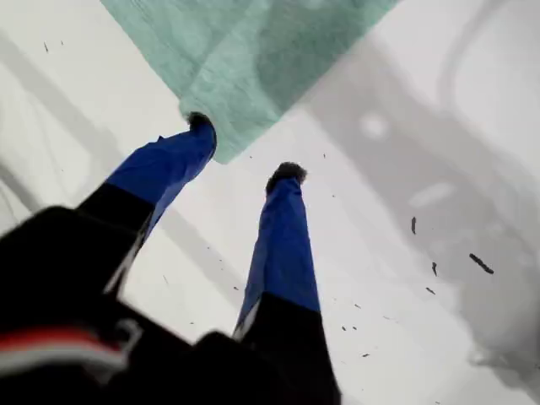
Which is nearer to us in this shot, pixel (336, 78) or pixel (224, 320)?
a) pixel (224, 320) b) pixel (336, 78)
b) pixel (336, 78)
Guess how far pixel (321, 268) is from the lens.
a) 29 cm b) 16 cm
a) 29 cm
distance camera pixel (510, 35)
a) 26 cm b) 18 cm c) 38 cm
b) 18 cm
Could you estimate how far pixel (170, 308) is from the camera?
a) 41 cm b) 21 cm c) 81 cm
a) 41 cm
